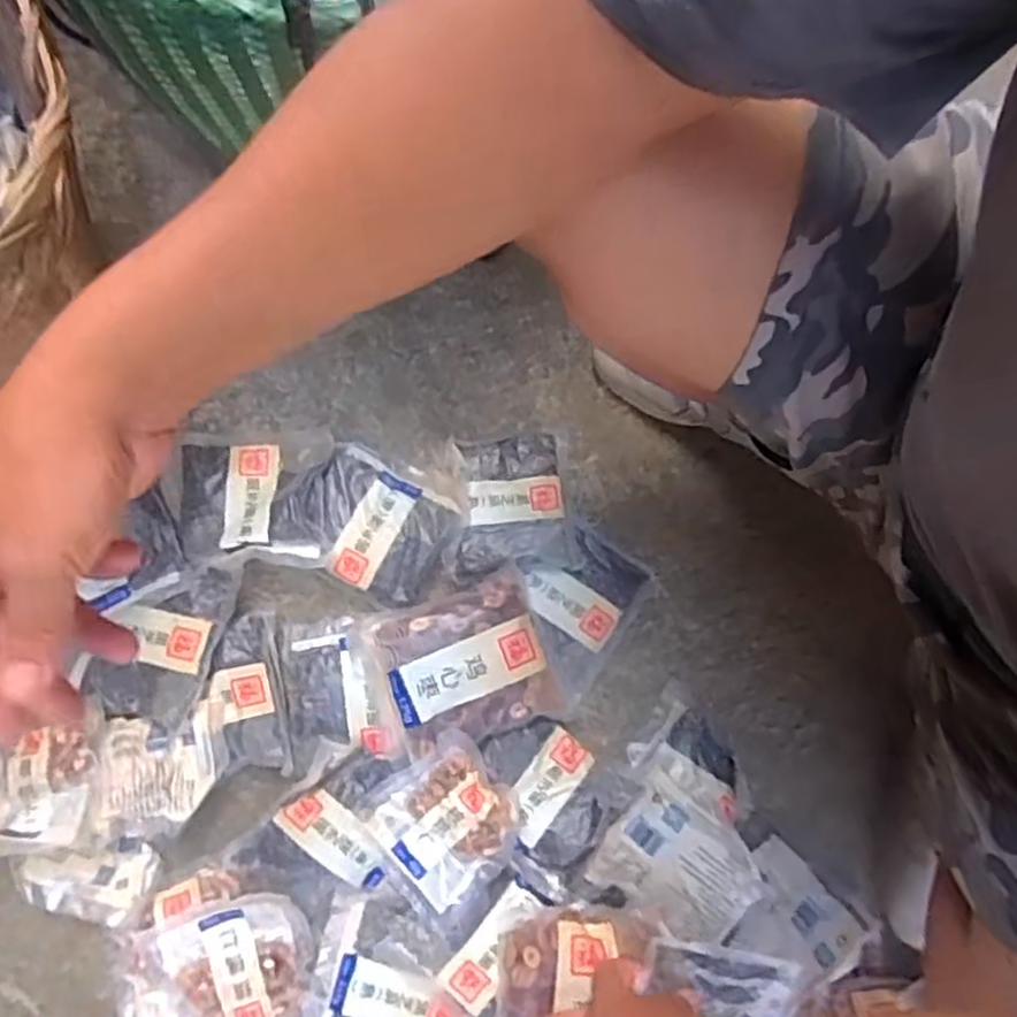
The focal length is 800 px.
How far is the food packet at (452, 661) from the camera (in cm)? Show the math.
Opposite edges: (373, 697), (539, 637)
Physical size: about 15.3 cm
Size in pixels = sqrt((539 - 373)^2 + (697 - 637)^2) = 177 px
Distance = focal length * physical size / size in pixels = 800 * 15.3 / 177 = 69.2 cm
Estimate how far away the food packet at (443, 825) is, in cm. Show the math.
Opposite edges: (408, 767), (493, 877)
Physical size: about 11.6 cm
Size in pixels = sqrt((493 - 408)^2 + (877 - 767)^2) = 139 px
Distance = focal length * physical size / size in pixels = 800 * 11.6 / 139 = 66.8 cm
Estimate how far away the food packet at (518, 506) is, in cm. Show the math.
Opposite edges: (518, 434), (518, 562)
Physical size: about 11.9 cm
Size in pixels = 562 - 434 = 128 px
Distance = focal length * physical size / size in pixels = 800 * 11.9 / 128 = 74.4 cm
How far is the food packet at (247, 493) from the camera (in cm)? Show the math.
Opposite edges: (179, 450), (333, 450)
Physical size: about 13.7 cm
Size in pixels = 333 - 179 = 154 px
Distance = focal length * physical size / size in pixels = 800 * 13.7 / 154 = 71.2 cm
